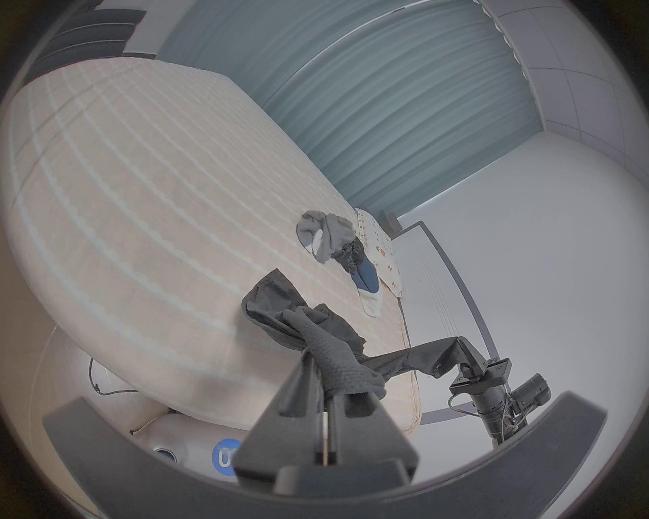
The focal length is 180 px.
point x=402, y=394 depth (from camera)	59.8 cm.
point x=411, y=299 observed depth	106.1 cm.
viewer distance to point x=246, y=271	35.2 cm.
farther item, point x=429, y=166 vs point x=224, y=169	Point x=429, y=166.
